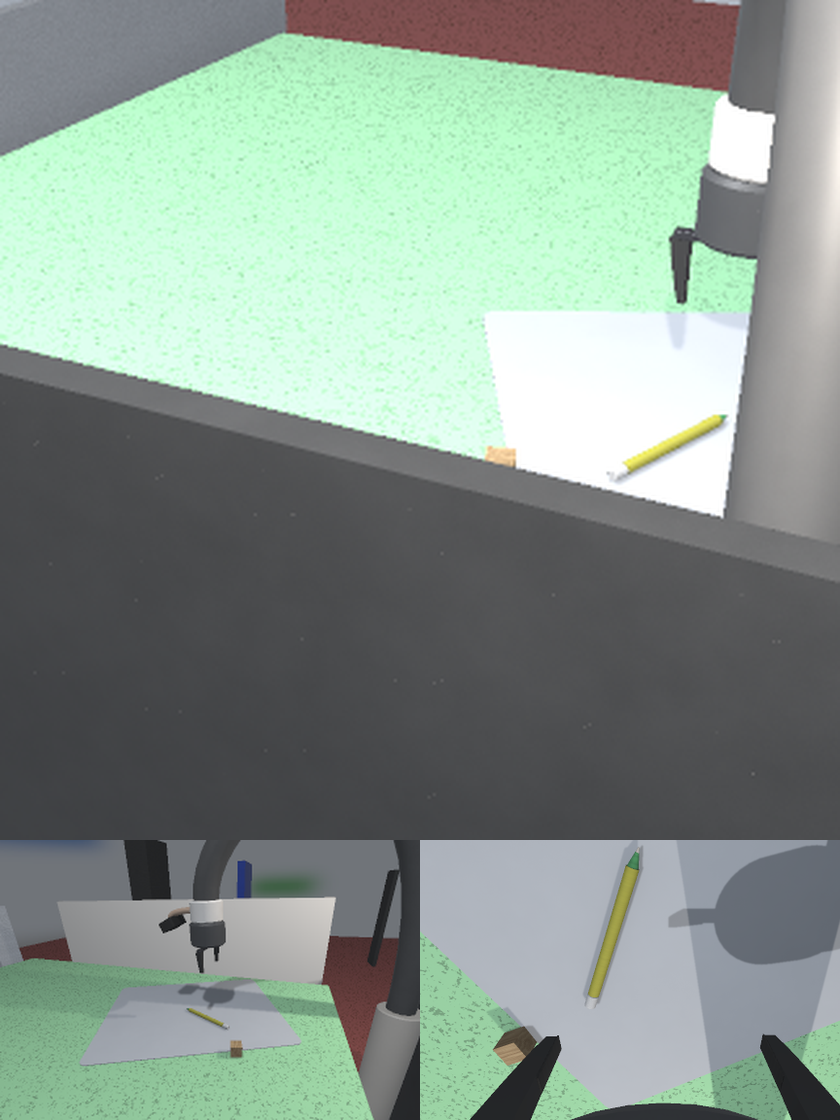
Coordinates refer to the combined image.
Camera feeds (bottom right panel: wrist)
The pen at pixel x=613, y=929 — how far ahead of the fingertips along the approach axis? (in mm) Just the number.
109
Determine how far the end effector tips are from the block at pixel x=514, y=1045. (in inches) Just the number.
7.3
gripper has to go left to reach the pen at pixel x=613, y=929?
yep
